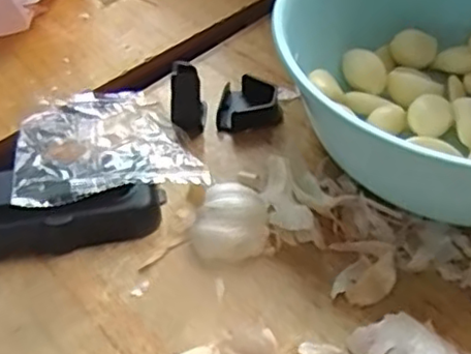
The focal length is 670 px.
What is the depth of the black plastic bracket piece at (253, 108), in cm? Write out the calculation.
Endpoints: (216, 111), (282, 111)
True size ≈ 3.8 cm
Size in pixels = 282 − 216 = 66 px
Depth = focal length × true size / size in pixels = 670 × 3.8 / 66 = 38.6 cm
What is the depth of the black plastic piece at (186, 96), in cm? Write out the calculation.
Endpoints: (188, 63), (188, 136)
True size ≈ 4.2 cm
Size in pixels = 136 − 63 = 73 px
Depth = focal length × true size / size in pixels = 670 × 4.2 / 73 = 38.5 cm
